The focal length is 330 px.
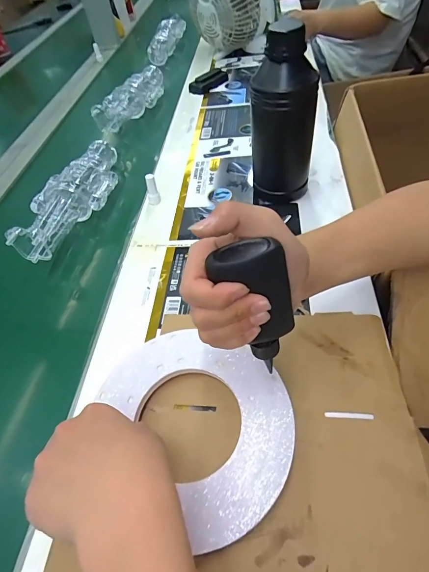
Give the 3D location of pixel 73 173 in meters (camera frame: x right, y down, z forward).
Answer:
(-0.230, -0.184, 0.543)

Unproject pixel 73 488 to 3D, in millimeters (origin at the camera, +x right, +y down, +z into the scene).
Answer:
(-85, 122, 199)

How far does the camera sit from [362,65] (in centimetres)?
112.1

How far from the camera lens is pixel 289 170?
0.482 metres

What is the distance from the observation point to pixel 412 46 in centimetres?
184.8

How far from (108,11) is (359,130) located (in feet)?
3.481

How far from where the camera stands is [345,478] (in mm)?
291

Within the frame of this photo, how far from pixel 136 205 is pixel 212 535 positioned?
54.7cm

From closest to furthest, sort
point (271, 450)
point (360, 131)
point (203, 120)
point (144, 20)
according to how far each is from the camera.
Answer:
point (271, 450) < point (360, 131) < point (203, 120) < point (144, 20)

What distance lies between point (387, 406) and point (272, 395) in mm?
112

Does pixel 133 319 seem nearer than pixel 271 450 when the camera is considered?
No

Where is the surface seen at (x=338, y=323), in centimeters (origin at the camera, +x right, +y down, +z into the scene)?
(14.2, 4.2, 38.0)

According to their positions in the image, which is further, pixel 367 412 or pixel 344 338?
pixel 344 338

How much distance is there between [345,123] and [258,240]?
1.499ft

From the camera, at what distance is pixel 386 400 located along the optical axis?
1.059ft

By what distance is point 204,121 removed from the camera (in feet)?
2.341

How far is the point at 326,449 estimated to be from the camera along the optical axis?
0.306 metres

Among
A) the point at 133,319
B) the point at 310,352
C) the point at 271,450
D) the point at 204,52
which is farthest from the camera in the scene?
the point at 204,52

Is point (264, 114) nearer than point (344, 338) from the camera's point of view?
No

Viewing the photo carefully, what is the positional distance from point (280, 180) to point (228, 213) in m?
0.306

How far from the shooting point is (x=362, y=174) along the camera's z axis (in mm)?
467

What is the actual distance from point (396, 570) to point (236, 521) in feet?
0.409

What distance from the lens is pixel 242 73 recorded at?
0.843m
